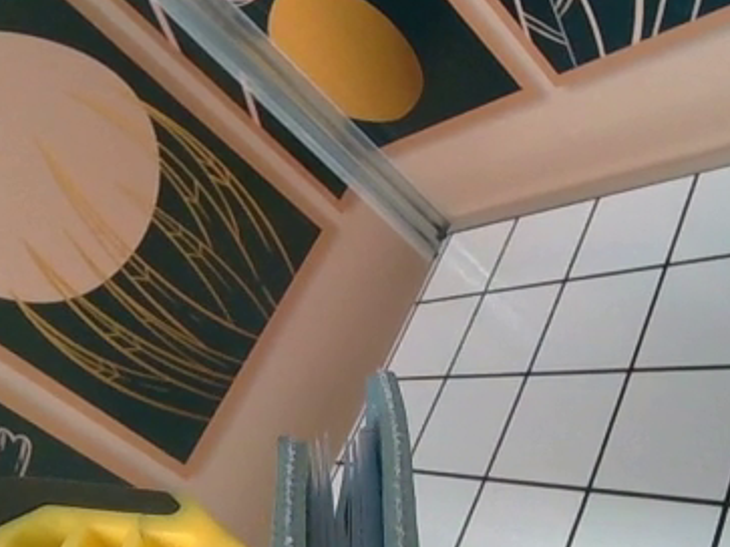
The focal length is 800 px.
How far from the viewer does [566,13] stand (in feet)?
2.226

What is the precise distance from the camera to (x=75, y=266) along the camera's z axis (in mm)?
738

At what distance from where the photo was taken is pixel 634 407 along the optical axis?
0.575 m

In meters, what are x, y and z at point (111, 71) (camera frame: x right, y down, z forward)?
(-0.250, -0.198, 0.786)

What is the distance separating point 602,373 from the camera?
0.620m

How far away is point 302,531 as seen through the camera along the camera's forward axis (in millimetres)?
80

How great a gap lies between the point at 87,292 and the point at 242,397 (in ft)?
0.628

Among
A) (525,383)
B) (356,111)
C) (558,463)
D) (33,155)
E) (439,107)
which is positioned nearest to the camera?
(558,463)

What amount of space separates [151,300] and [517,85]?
16.02 inches

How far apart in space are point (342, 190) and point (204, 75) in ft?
0.669

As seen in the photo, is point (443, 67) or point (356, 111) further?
point (356, 111)

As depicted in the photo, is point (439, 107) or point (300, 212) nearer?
point (439, 107)

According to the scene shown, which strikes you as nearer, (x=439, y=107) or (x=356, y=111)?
(x=439, y=107)

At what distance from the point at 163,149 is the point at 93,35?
126mm

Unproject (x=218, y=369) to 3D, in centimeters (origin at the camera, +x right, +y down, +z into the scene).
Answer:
(-15.2, 9.9, 81.3)

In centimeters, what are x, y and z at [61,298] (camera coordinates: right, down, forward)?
(-28.3, 2.3, 72.6)

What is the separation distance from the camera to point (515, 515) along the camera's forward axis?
0.585 meters

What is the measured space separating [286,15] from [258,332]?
32.7 cm

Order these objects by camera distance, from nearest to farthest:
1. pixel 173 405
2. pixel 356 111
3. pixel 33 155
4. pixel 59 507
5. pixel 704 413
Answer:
pixel 59 507 < pixel 704 413 < pixel 33 155 < pixel 173 405 < pixel 356 111

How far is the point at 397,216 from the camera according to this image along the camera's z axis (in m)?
0.975

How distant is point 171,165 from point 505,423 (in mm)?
421

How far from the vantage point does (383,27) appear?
0.778m

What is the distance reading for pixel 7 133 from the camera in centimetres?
71.7
